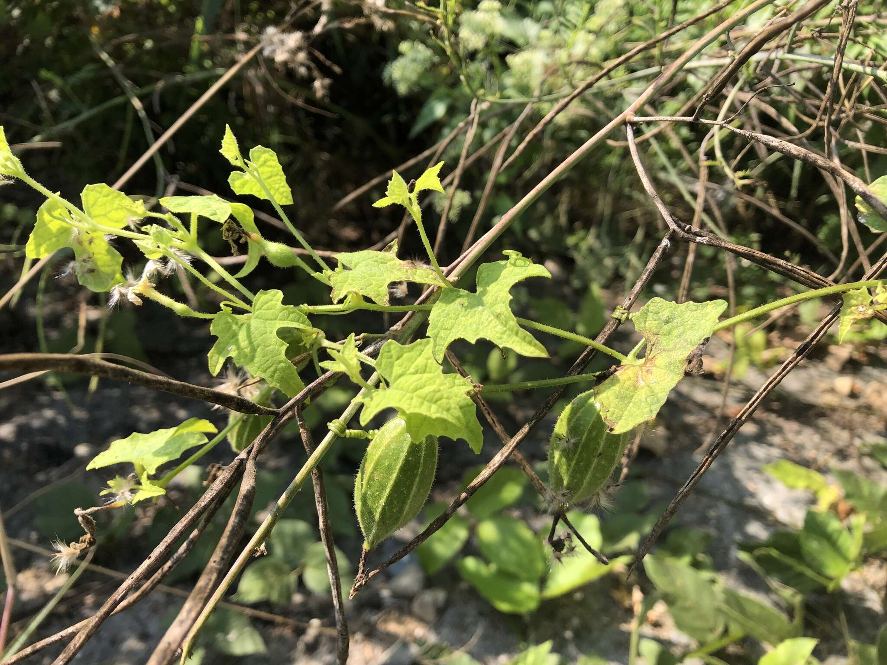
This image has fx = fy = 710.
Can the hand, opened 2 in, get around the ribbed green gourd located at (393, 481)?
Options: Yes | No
Yes
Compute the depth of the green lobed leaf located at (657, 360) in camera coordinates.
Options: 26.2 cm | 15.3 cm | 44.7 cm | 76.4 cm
26.2 cm
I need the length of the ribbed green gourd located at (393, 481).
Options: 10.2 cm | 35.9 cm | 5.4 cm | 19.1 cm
5.4 cm
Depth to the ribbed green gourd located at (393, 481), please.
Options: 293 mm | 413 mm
293 mm
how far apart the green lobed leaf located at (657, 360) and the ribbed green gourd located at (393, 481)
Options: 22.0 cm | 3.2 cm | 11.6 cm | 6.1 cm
11.6 cm
